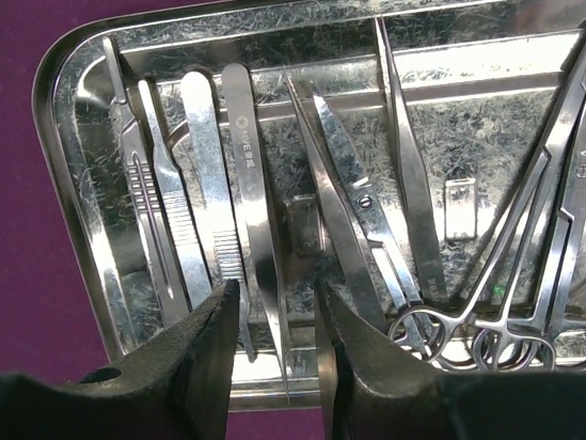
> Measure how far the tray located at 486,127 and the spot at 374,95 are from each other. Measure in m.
about 0.042 m
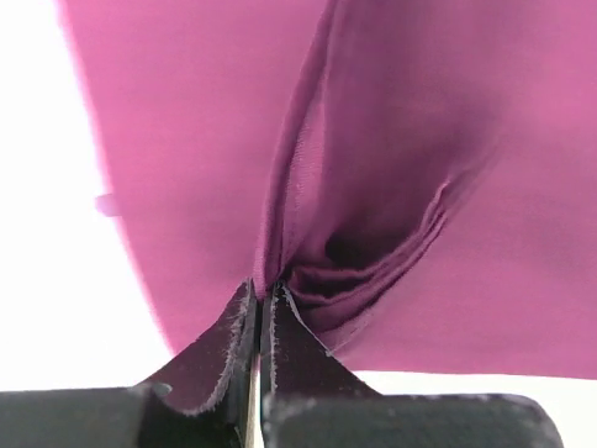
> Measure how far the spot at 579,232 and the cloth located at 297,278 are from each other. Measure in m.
about 0.098 m
